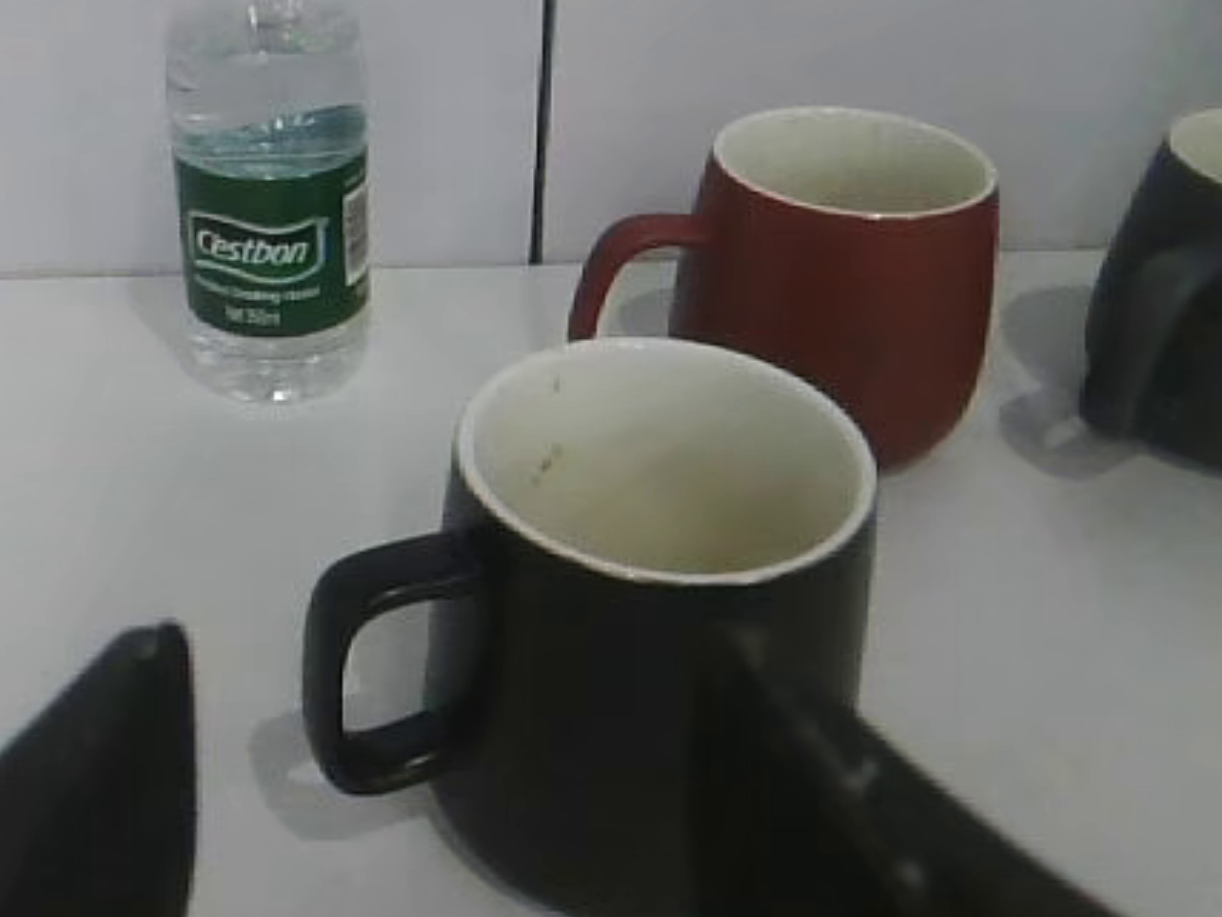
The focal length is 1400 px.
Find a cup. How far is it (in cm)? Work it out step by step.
Pixel: (663, 498)
Edges: (447, 830), (780, 369)
Apparent size = √((780 − 447)² + (830 − 369)²) = 569 px
Physical size ≈ 12.0 cm
Depth = focal length × physical size / apparent size = 1400 × 12.0 / 569 = 29.5 cm
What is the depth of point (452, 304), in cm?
49.7
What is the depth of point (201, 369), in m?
0.448
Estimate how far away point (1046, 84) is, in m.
0.507
